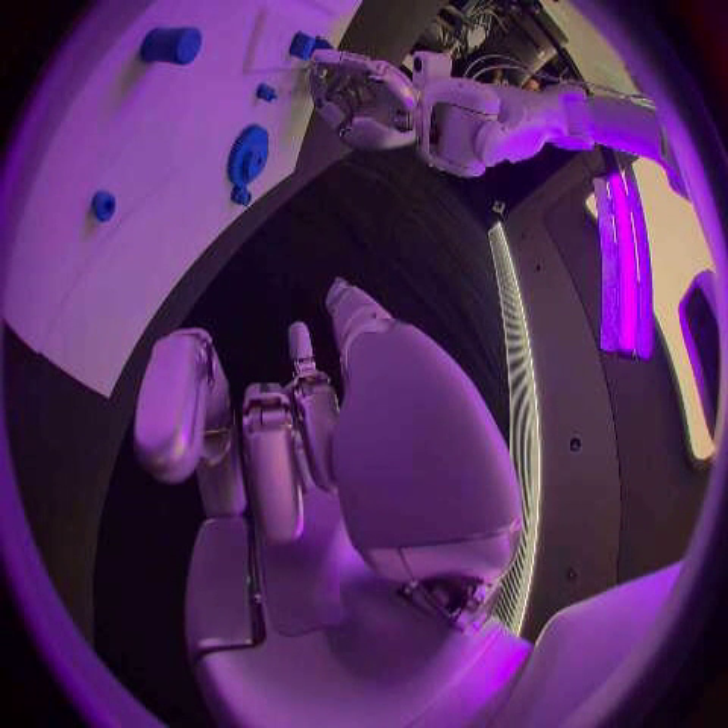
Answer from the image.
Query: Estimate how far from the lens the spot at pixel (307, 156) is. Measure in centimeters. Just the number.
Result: 32.1
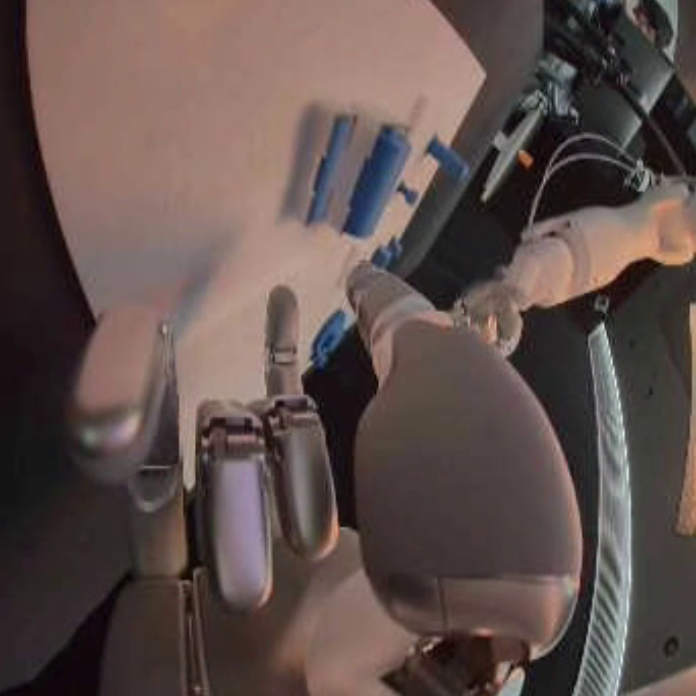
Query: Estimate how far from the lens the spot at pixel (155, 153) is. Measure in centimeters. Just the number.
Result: 6.8
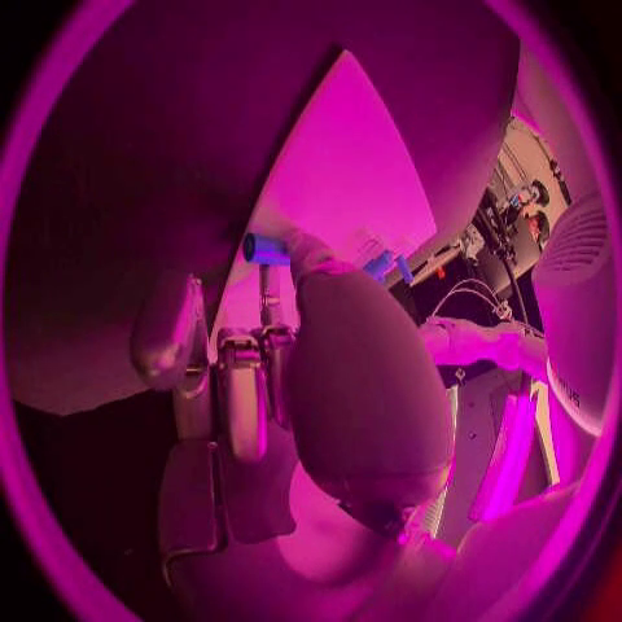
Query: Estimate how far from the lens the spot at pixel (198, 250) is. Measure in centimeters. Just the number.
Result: 9.5
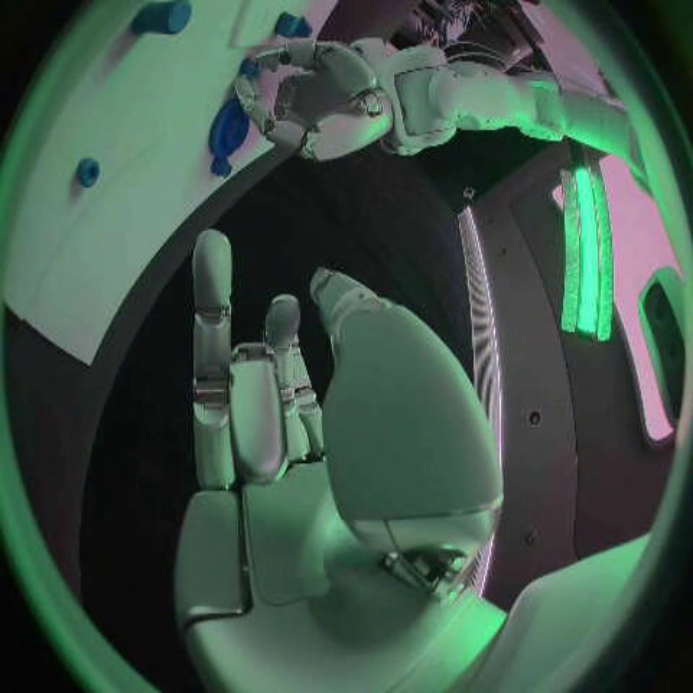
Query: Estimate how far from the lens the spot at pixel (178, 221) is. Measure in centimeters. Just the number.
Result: 16.5
